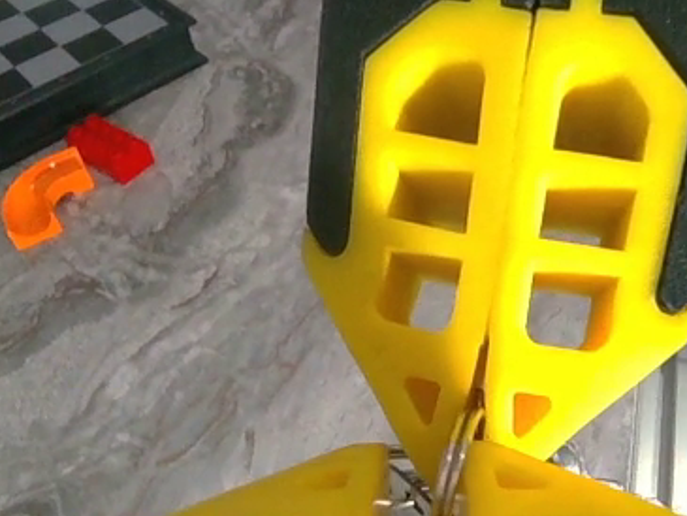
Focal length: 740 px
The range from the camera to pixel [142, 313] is 0.477 meters.
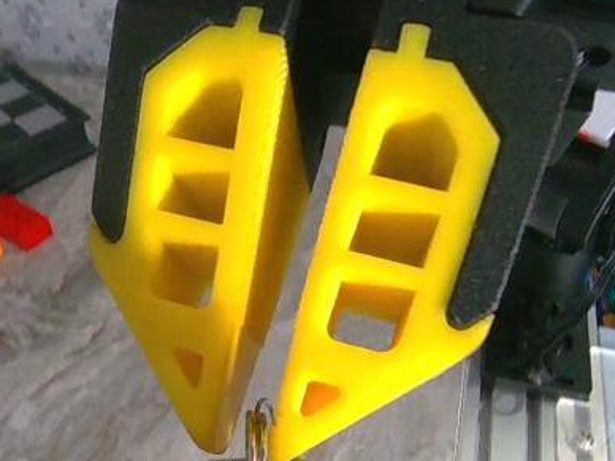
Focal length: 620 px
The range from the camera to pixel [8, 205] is 0.541 meters.
